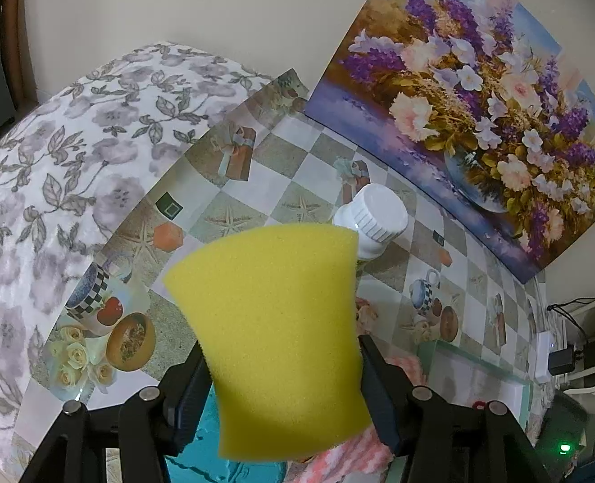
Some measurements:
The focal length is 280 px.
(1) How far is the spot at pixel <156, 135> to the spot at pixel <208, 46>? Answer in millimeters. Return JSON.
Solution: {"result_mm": 297}
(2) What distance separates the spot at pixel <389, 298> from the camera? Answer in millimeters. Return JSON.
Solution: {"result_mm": 309}
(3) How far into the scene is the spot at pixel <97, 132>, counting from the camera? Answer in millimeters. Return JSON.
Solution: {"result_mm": 275}
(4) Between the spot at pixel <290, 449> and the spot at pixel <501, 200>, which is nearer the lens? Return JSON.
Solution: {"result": "spot at pixel <290, 449>"}
